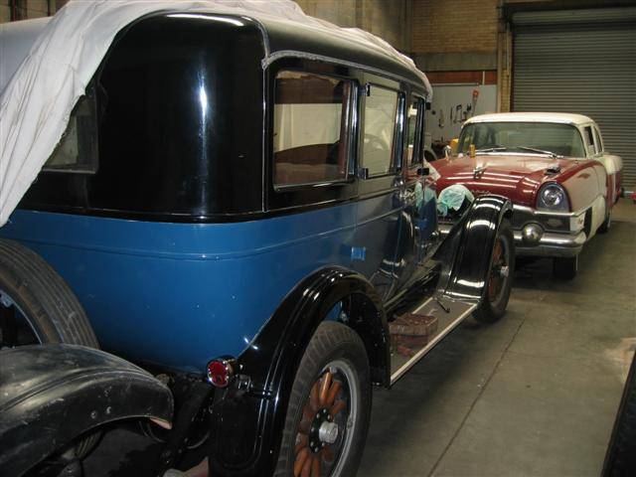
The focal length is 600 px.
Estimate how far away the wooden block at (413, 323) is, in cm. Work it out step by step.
Edge pixels: (389, 324), (437, 324)
Physical size ≈ 27.6 cm
Size in the image = 437 - 389 = 48 px
Distance = focal length · physical size / size in the image = 600 · 27.6 / 48 = 345.0 cm
